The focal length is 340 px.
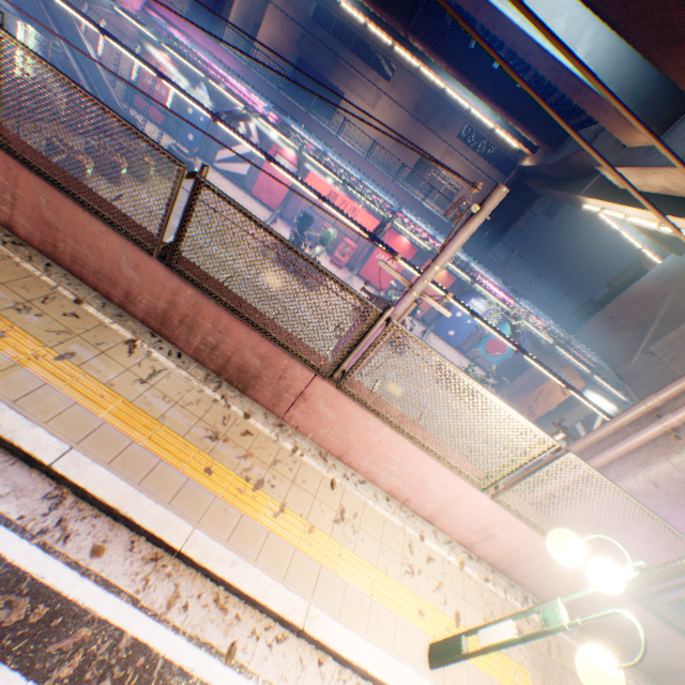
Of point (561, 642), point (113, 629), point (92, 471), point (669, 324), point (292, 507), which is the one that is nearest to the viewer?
point (113, 629)

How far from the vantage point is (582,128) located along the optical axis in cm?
1944

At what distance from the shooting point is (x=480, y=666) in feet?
13.0

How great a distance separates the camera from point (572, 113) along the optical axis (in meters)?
18.7

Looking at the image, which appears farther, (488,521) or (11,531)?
(488,521)

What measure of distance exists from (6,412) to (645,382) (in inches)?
949

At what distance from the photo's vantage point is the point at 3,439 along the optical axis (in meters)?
3.04

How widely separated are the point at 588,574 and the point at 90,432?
15.8 ft

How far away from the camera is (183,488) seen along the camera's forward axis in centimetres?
352

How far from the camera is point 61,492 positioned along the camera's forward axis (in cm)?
311

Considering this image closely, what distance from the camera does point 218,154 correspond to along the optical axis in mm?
26000

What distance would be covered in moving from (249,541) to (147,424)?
1670mm

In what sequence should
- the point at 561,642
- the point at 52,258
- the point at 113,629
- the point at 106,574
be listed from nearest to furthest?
the point at 113,629 < the point at 106,574 < the point at 52,258 < the point at 561,642

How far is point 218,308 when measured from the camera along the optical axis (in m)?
4.24

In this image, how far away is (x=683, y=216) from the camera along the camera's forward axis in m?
9.92

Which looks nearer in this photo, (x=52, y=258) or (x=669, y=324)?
(x=52, y=258)

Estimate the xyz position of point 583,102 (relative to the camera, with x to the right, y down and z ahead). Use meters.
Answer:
(8.36, -8.33, 11.87)

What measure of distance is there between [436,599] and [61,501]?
4.25m

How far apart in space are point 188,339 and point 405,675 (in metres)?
4.47

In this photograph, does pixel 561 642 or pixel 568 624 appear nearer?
pixel 568 624

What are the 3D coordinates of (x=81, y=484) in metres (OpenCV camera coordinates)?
(-2.34, 1.27, 3.08)

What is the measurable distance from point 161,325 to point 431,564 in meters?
4.83

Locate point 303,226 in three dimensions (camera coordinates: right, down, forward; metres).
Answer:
(-2.44, -7.25, 21.39)
